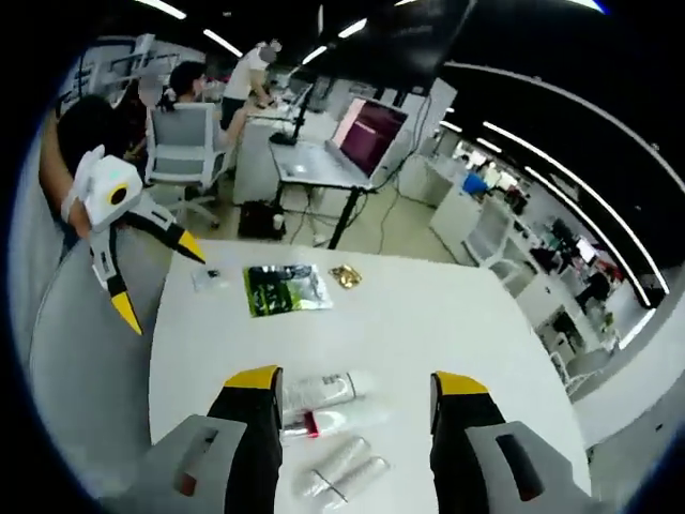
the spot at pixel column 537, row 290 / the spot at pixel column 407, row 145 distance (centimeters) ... 334.5
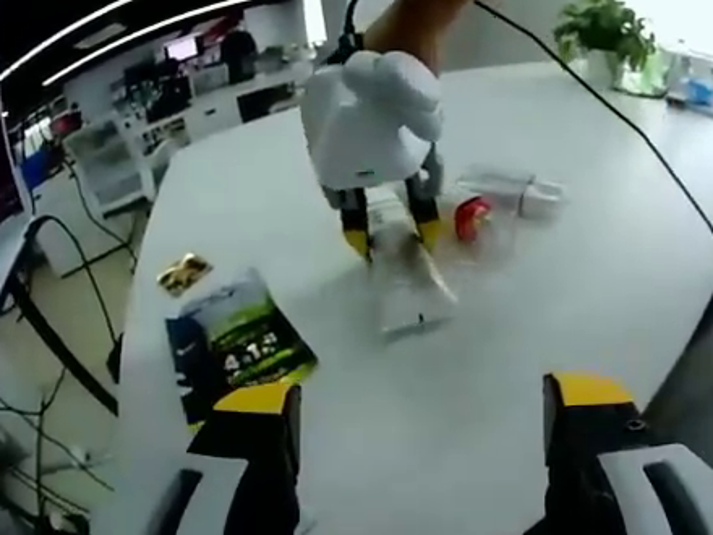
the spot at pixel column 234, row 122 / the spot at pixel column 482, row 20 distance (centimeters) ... 236.8
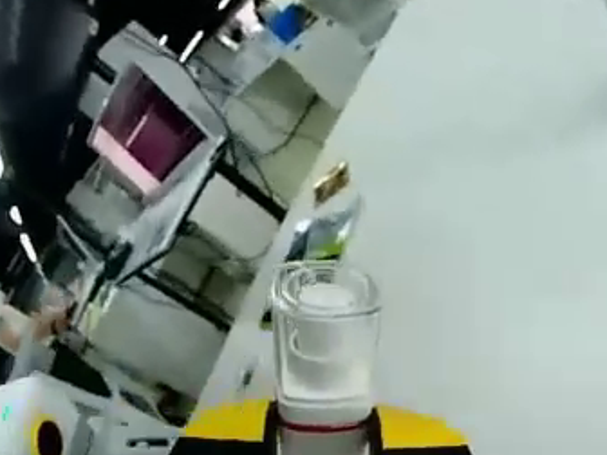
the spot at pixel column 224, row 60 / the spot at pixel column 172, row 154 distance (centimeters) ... 499.5
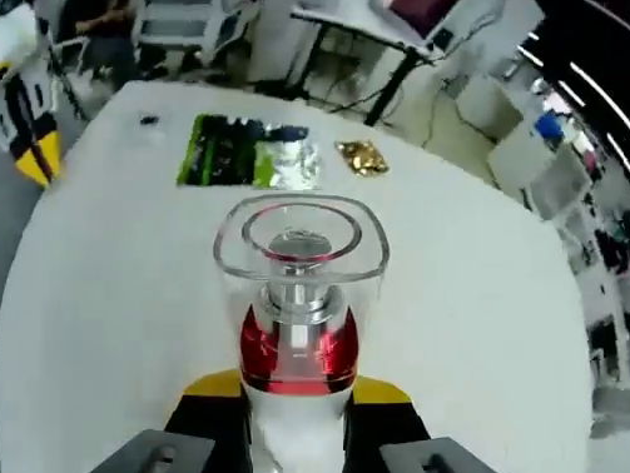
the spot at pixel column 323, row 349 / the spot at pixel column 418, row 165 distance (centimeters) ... 37.8
